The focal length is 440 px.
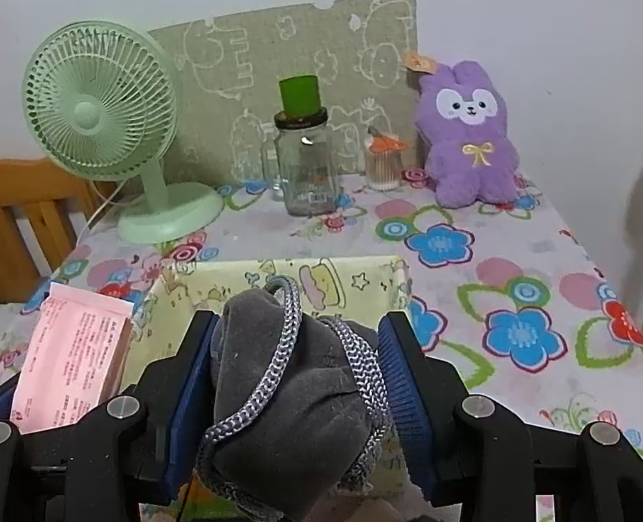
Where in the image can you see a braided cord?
(287, 348)

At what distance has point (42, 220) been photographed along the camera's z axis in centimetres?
76.8

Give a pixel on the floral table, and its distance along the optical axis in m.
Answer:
(551, 293), 0.410 m

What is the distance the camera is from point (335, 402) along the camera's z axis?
0.332 feet

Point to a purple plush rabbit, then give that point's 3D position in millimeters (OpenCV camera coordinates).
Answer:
(468, 137), at (201, -162, 551)

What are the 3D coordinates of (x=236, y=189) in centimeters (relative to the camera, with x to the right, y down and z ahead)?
(-14.2, -11.9, 71.5)

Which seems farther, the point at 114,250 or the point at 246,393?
the point at 114,250

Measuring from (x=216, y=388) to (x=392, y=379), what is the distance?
4.3 centimetres

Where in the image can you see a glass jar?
(304, 167)

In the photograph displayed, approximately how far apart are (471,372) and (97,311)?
305 millimetres

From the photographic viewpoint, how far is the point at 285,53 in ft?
2.020

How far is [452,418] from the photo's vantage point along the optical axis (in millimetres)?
80

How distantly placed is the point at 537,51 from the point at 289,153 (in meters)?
0.440

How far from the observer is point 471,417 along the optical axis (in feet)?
0.251

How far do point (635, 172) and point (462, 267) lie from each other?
21.21 inches

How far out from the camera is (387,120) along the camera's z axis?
0.670 m

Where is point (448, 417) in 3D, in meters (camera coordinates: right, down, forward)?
(0.025, 0.031, 0.080)

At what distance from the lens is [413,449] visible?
0.271ft

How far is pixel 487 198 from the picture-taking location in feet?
1.873

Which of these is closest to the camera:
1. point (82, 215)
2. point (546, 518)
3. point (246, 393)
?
point (246, 393)

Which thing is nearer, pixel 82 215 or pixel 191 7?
pixel 191 7

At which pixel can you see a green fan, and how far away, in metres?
(105, 124), 0.453 metres
